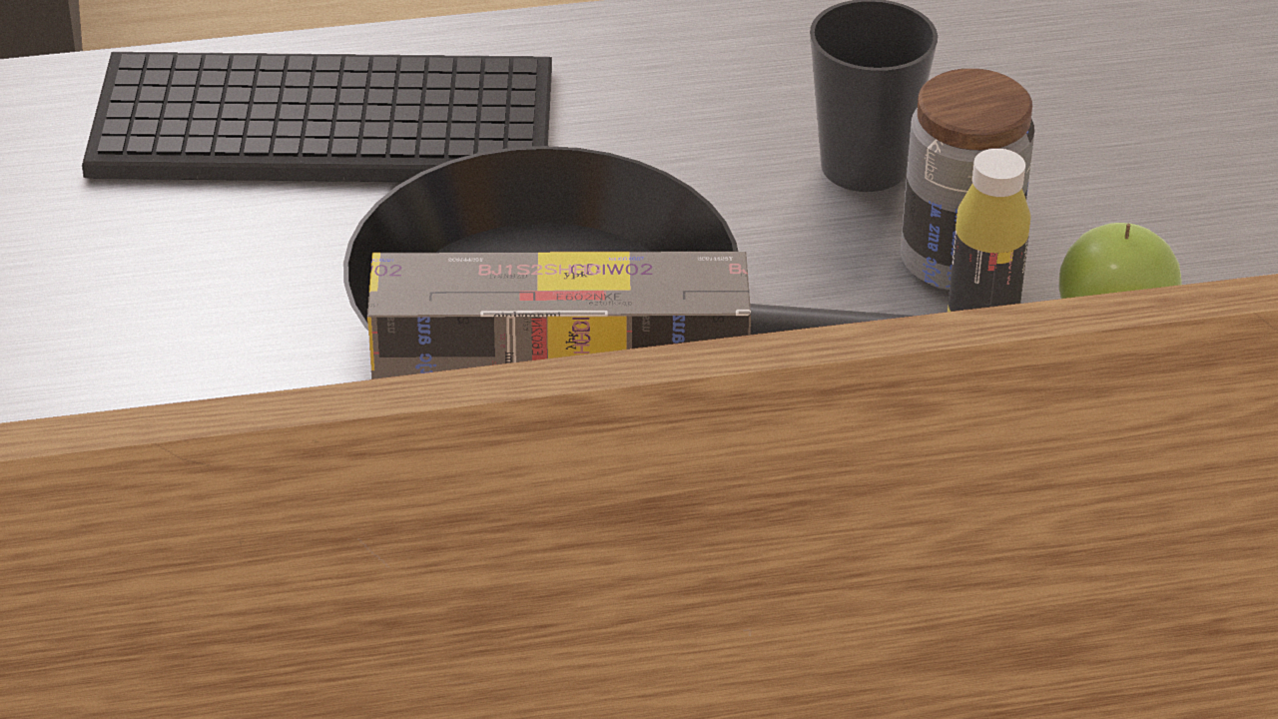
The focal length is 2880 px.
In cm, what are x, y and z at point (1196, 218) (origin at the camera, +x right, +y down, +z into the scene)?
(35.9, -9.1, 185.5)

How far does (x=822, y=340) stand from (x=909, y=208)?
0.762 m

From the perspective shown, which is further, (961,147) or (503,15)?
(503,15)

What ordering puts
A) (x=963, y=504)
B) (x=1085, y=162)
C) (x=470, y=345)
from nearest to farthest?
(x=963, y=504) < (x=470, y=345) < (x=1085, y=162)

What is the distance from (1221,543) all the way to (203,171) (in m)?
0.929

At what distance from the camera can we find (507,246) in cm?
182.0

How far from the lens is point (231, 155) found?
1873 millimetres

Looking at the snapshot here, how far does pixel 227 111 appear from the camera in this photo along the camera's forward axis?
75.06 inches

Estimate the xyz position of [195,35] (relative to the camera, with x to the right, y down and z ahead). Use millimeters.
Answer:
(-568, -415, 3690)

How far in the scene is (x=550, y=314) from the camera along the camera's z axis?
4.990 feet

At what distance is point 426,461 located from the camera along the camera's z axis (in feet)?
3.319

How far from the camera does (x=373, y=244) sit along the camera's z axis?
177.3cm

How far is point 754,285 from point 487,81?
26.2 centimetres

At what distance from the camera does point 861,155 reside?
1.850m

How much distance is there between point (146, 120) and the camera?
6.227 feet

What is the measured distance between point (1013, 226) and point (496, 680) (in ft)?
2.292

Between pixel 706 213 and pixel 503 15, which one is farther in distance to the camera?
pixel 503 15
